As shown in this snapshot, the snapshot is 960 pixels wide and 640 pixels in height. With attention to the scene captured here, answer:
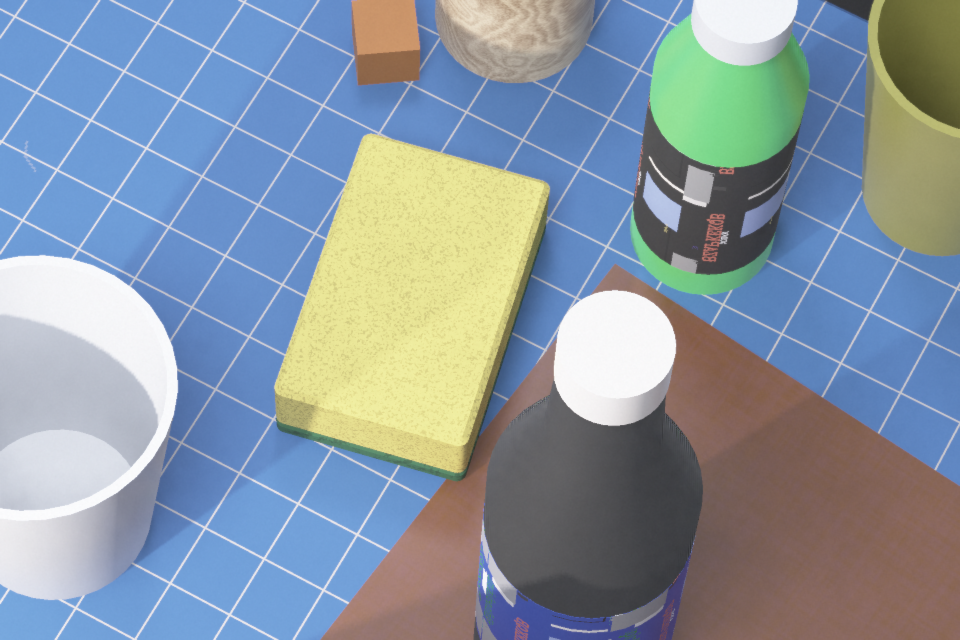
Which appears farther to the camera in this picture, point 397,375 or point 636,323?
point 397,375

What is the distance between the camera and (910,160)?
3.622 ft

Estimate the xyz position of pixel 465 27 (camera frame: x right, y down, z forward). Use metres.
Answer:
(-0.005, -0.096, 1.167)

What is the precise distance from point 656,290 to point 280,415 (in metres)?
0.133

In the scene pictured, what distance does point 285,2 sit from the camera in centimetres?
120.0

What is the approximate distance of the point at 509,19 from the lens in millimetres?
1150

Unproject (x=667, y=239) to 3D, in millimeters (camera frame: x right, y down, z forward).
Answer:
(60, -26, 1131)

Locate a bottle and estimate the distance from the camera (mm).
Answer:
(718, 144), 1065 mm

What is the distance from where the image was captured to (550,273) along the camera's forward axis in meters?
1.159

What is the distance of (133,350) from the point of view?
3.491 feet

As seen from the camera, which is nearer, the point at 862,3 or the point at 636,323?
the point at 636,323

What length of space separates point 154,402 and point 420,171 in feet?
0.426

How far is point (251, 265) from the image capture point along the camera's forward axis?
3.795ft

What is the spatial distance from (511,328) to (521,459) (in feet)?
0.622

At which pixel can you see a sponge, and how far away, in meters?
(412, 307), 1.117 meters

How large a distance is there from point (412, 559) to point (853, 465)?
145 mm

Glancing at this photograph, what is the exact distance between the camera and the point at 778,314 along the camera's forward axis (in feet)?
3.789

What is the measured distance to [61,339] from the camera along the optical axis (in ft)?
3.546
